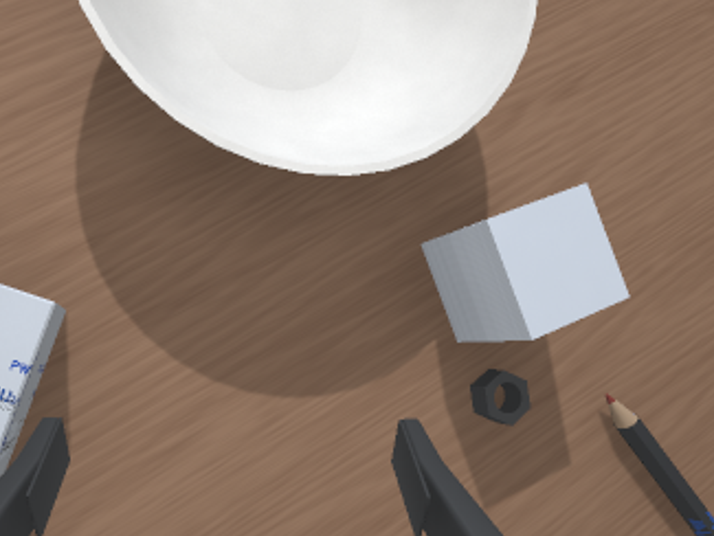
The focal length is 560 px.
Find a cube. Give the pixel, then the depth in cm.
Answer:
[526, 269], 20.7 cm

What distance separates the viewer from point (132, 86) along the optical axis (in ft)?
0.67

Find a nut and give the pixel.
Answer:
(510, 403)

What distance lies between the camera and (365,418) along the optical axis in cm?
22.2

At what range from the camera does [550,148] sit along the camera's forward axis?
0.28m

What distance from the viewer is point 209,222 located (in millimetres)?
208

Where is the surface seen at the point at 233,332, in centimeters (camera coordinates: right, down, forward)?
(-4.8, 2.5, 20.6)

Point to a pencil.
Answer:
(668, 479)

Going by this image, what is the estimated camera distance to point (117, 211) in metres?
0.20

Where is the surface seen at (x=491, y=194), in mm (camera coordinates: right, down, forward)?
(53, -30, 260)

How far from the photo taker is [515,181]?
0.873 ft

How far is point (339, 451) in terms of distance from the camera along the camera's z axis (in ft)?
0.71

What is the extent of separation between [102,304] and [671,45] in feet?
0.96

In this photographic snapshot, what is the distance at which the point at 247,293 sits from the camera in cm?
21.0
